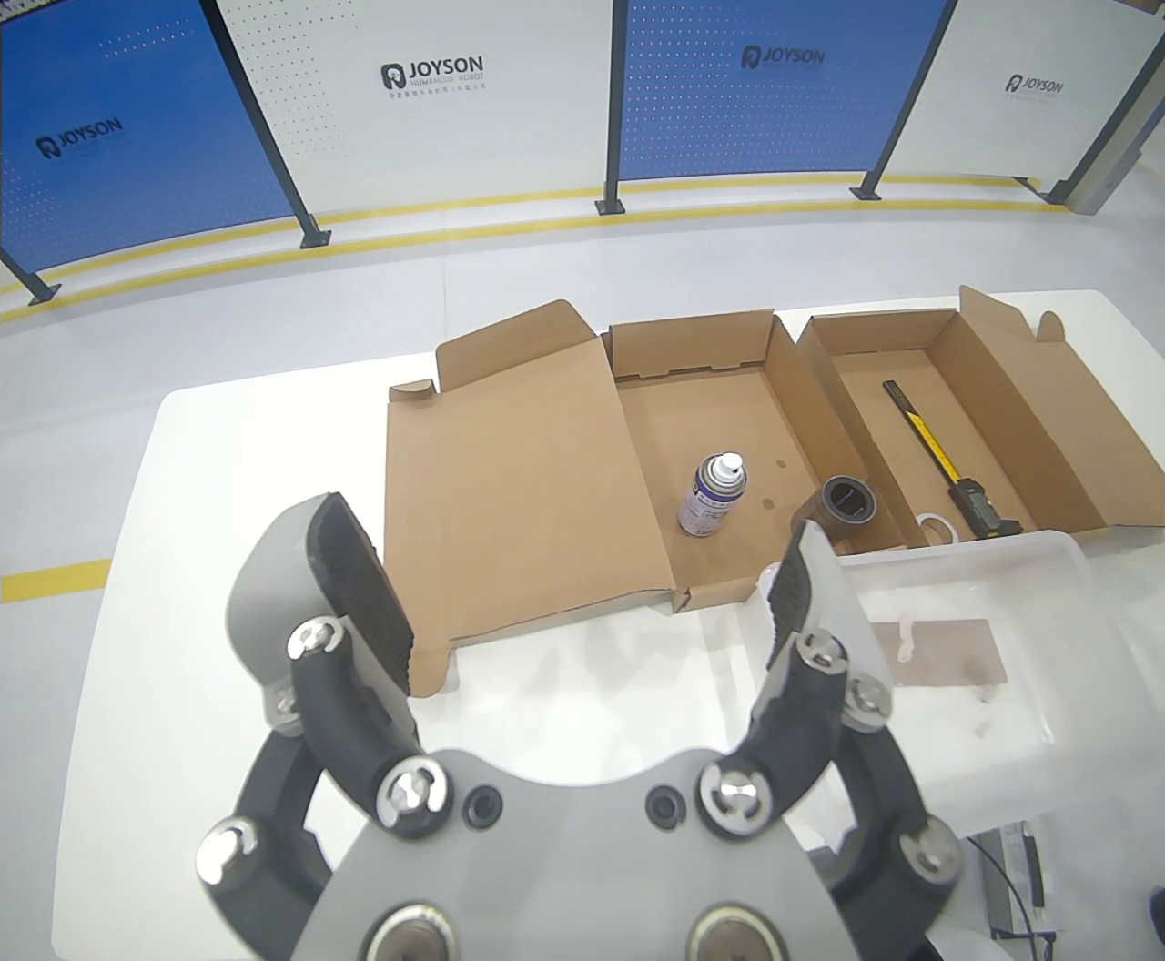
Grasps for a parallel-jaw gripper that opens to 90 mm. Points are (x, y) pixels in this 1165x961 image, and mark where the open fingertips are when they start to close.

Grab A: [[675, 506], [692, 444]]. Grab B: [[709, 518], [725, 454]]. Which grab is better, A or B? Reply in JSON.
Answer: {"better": "B", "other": "misses"}

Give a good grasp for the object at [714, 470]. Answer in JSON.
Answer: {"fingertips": [[681, 460], [751, 514]]}

